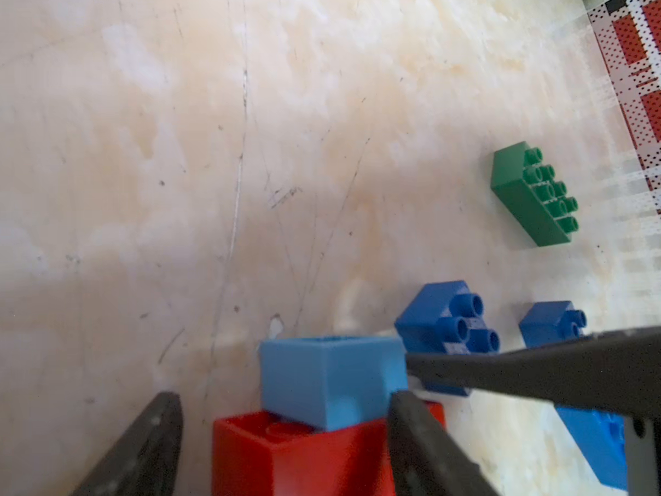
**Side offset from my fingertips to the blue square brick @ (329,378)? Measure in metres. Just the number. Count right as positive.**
0.012

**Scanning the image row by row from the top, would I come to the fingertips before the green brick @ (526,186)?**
no

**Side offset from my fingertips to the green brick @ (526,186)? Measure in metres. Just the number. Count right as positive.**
0.147

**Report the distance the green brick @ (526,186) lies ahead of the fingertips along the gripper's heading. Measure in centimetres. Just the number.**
14.1

